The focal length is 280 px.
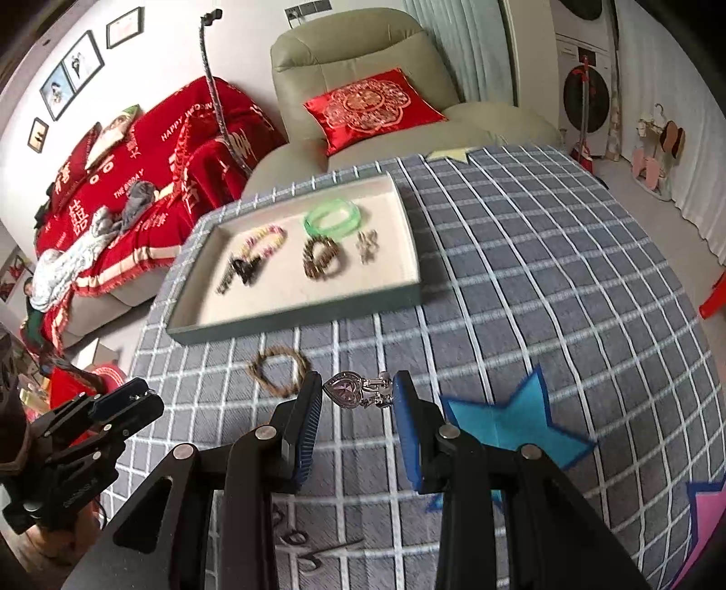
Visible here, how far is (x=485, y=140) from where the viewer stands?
1.963 ft

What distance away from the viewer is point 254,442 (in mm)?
68

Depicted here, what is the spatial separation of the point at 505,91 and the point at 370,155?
73.6 centimetres

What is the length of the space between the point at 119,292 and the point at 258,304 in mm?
1362

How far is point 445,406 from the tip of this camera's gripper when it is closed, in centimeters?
9.6

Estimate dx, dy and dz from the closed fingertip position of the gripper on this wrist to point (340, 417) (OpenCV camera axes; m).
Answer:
(-0.013, 0.047, 0.078)

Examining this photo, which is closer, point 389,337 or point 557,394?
point 557,394

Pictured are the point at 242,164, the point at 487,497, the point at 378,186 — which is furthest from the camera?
the point at 242,164

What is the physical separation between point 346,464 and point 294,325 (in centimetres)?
13.8

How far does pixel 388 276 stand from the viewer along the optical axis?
277mm

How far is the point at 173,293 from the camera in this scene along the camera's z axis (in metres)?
0.37

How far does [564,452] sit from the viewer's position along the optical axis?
0.14 m

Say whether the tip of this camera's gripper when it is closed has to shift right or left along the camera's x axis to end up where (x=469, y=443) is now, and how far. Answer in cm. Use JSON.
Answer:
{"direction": "right", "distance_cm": 3.1}

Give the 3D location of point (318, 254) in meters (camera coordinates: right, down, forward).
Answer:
(-0.043, -0.065, 0.322)

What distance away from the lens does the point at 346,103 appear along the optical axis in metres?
0.78

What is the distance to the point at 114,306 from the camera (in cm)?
115.1

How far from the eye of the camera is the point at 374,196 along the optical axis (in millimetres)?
372

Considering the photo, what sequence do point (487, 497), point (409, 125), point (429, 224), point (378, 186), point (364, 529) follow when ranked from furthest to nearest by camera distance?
1. point (409, 125)
2. point (378, 186)
3. point (429, 224)
4. point (364, 529)
5. point (487, 497)

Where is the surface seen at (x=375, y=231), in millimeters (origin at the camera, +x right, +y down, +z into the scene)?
(25, -94, 325)

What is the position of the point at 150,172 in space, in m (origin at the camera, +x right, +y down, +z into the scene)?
(-1.199, -0.808, 1.160)

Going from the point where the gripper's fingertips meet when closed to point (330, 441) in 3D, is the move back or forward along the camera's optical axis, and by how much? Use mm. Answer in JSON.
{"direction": "forward", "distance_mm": 68}

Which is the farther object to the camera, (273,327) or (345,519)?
(273,327)

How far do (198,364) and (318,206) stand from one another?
0.836ft

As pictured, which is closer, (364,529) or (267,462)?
(267,462)

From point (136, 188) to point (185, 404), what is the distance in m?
1.57

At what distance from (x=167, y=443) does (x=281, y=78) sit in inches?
53.12

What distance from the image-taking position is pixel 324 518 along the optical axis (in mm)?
160
